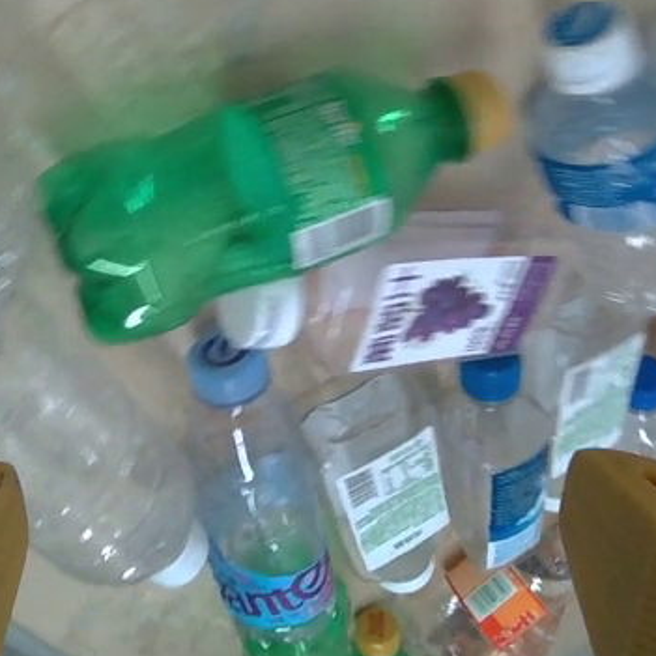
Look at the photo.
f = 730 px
Question: Before I do anything, I need to know how wide the green bottle is. I need it in millimeters. Digits only.
Answer: 55

Question: How far away does the green bottle sit from the point where this was shot (millimeters)? Digits only.
Answer: 214

